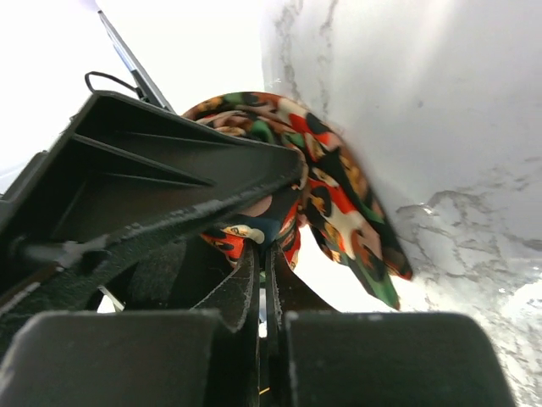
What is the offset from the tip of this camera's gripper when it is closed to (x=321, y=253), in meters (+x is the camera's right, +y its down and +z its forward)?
(0.033, 0.009, 0.052)

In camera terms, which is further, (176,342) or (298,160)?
(298,160)

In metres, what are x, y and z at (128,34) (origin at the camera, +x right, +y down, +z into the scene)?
(-0.196, -0.235, 0.454)

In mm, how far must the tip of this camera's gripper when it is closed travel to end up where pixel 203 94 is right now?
160

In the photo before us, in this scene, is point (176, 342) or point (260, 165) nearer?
point (176, 342)

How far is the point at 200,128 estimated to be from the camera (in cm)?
12.5

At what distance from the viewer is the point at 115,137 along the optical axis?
0.420 feet

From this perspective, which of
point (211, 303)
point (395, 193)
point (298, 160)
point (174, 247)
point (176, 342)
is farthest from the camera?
point (174, 247)

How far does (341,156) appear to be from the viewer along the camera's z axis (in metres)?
0.117

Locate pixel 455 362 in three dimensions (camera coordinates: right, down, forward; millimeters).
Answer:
(18, 15, 31)

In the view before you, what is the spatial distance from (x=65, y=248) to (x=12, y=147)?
0.842 m

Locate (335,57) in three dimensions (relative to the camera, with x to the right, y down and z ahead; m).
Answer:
(0.020, -0.044, 0.098)

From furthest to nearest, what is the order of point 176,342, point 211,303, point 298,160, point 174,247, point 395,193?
1. point 174,247
2. point 298,160
3. point 395,193
4. point 211,303
5. point 176,342

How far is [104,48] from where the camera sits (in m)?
0.722

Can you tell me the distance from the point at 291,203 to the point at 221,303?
66 millimetres

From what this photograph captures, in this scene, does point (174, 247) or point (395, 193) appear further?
point (174, 247)

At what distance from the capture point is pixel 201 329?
34 mm

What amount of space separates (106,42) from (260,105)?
74.5cm

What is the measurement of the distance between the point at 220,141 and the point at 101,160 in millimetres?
43

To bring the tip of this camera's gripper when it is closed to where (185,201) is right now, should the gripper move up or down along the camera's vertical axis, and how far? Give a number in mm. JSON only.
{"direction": "up", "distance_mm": 22}

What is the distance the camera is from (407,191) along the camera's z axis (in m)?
0.100

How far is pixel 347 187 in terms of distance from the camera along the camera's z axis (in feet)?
0.396

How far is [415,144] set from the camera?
87 mm

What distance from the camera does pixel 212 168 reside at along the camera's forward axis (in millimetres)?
120

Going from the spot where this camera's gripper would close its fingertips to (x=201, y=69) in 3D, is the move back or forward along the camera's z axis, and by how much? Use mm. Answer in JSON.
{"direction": "forward", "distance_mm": 78}

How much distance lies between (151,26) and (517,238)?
0.327 m

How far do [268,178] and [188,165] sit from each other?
30 mm
